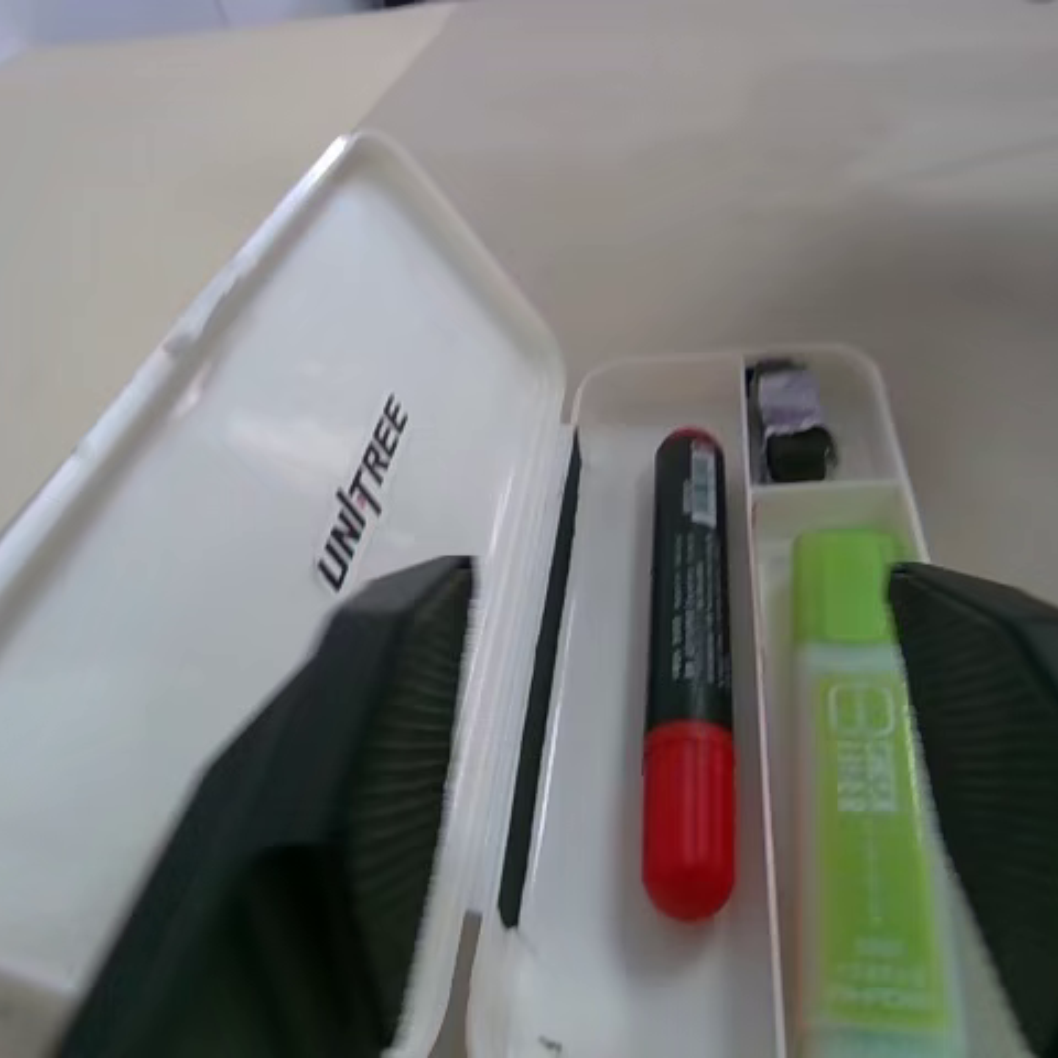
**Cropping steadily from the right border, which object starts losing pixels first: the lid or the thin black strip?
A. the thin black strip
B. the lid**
B

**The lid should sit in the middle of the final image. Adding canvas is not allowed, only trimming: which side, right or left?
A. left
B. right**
A

